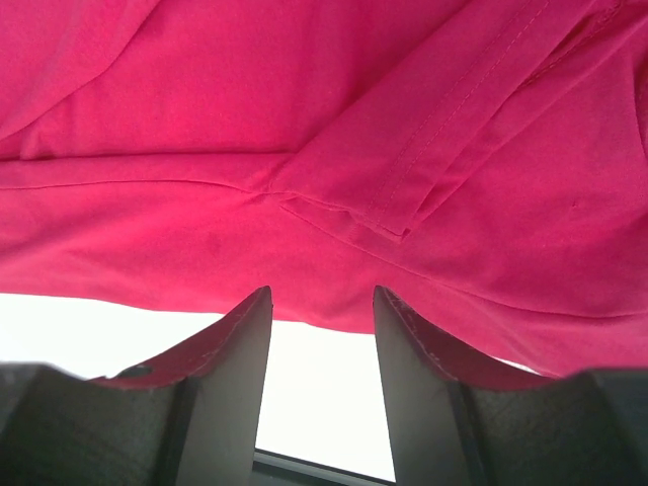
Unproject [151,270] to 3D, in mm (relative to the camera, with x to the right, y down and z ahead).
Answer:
(-120, 15, 272)

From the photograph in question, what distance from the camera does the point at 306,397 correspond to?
0.309 metres

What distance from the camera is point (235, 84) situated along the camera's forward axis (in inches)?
7.84

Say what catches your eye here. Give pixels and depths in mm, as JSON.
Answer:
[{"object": "pink t-shirt", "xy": [304, 101], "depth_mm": 193}]

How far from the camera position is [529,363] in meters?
0.209

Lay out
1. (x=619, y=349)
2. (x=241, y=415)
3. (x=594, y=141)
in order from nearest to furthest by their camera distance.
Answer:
(x=241, y=415)
(x=594, y=141)
(x=619, y=349)

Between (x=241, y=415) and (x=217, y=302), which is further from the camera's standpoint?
(x=217, y=302)

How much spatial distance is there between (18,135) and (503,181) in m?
0.286

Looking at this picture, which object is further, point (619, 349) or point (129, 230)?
point (129, 230)

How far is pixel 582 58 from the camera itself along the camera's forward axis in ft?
0.488

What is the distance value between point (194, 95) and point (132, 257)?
12.6 cm

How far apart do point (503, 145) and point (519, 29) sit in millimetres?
45

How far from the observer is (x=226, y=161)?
0.717ft

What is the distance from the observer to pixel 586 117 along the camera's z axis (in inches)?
6.26

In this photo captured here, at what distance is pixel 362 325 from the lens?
9.81 inches

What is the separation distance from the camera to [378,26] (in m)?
0.169

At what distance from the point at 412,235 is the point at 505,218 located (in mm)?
45

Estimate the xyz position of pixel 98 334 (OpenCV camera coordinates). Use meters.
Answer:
(-0.202, 0.077, 0.349)
